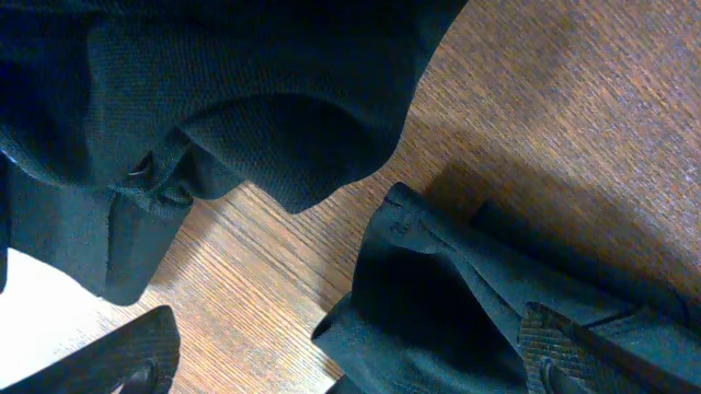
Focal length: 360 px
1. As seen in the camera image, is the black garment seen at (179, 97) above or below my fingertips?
Above.
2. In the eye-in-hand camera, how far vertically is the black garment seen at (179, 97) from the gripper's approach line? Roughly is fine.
Up: 0.06 meters.
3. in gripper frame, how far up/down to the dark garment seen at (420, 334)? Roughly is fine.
Down: 0.03 meters.
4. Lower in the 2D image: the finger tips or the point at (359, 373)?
The point at (359, 373).
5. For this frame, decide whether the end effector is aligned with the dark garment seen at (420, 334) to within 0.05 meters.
Yes.
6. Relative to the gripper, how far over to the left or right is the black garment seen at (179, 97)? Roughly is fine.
Left: 0.03 meters.
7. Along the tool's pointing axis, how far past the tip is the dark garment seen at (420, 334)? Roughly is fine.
About 0.02 meters.
